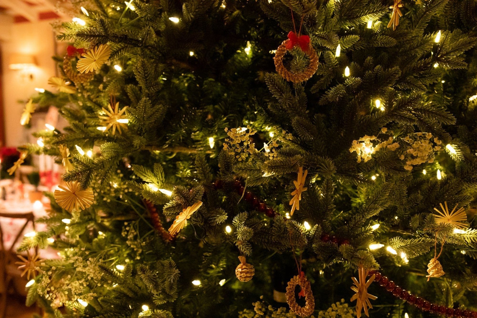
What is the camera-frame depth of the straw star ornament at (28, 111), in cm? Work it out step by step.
Edges: (32, 99), (22, 125)
Physical size across the line of sight ≈ 10.2 cm
Size in pixels = √((32 - 22)² + (125 - 99)²) = 28 px
Focal length ≈ 330 px
Depth = focal length · physical size / size in pixels = 330 · 10.2 / 28 = 120.2 cm
